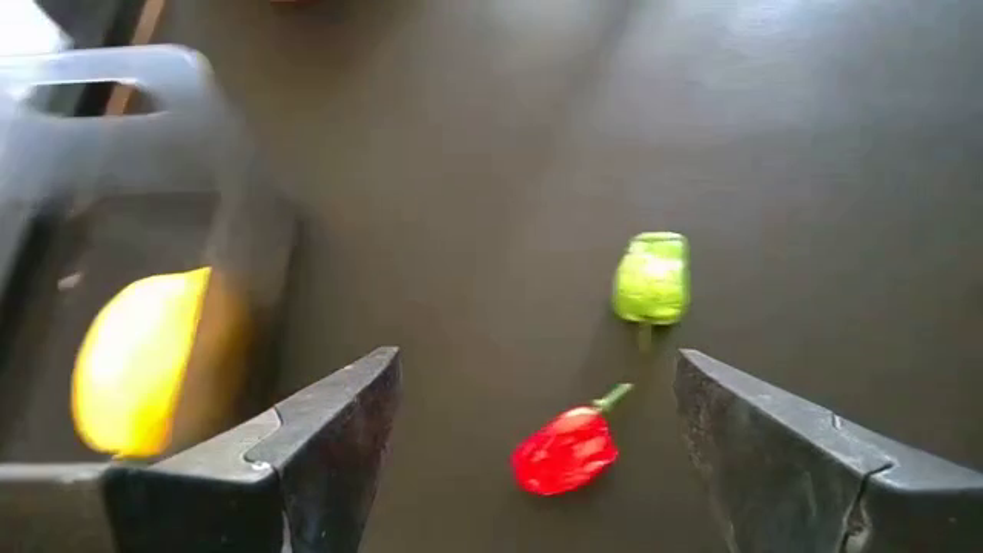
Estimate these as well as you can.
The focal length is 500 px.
Operator: gripper needs to line up with the green stem located at (x=622, y=389). which way should it move sideways, left or right?
Robot: right
Operator: With respect to the green stem located at (x=622, y=389), what is the relative position of the small red pepper located at (x=569, y=452) along the camera's left/right, up/down and forward/back axes? Report lengths in cm. No need to be exact. Count right and down and forward as positive.
Robot: (-2, +2, -1)
